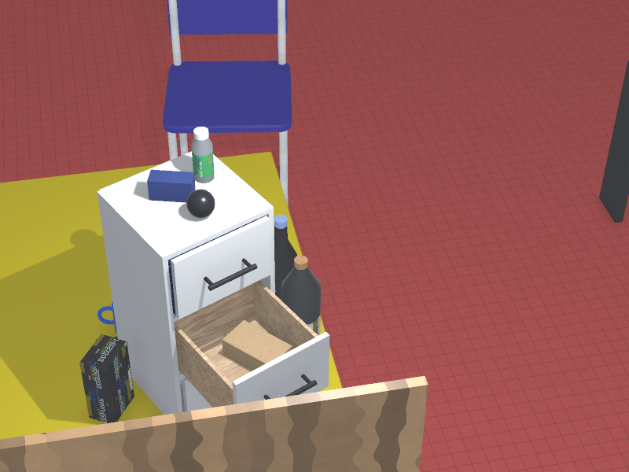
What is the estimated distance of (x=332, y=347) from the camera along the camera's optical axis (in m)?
3.823

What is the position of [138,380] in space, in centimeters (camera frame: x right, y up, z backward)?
(-39.9, -32.7, -266.6)

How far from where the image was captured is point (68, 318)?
2846 mm

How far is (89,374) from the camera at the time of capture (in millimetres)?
2506

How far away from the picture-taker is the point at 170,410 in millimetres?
2566

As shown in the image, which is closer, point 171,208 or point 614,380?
point 171,208

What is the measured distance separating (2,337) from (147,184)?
64.9 cm

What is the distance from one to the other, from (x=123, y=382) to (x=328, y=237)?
5.769 feet

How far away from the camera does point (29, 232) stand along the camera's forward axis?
309.0cm

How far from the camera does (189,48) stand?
5224 mm

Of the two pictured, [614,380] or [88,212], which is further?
[614,380]

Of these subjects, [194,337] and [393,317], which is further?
[393,317]

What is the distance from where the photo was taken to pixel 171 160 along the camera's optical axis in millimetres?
2479

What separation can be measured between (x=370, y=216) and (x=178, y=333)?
202.0cm

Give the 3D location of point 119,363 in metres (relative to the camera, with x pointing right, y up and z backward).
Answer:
(-0.421, -0.275, -2.530)

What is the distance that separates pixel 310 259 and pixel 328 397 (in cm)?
226.2

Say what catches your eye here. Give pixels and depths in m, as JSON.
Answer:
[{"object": "ball", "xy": [200, 203], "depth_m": 2.297}]

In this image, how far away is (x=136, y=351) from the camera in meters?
2.597
